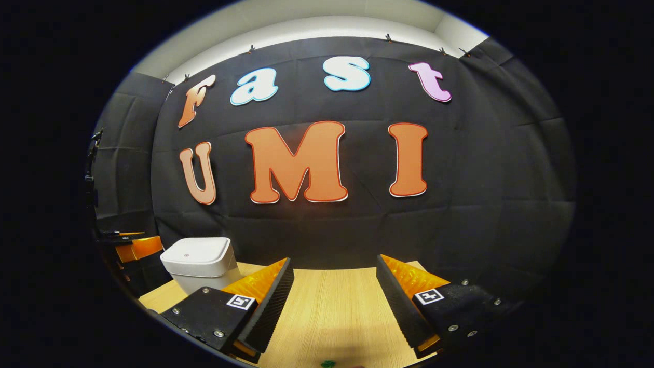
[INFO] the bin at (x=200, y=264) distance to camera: 25.0 centimeters
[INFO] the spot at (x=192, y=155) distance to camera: 58.5 centimeters
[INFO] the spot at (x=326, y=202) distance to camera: 60.7 centimeters
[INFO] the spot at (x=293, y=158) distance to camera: 58.0 centimeters
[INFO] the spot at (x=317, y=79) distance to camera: 53.5 centimeters
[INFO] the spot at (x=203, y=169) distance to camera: 59.2 centimeters
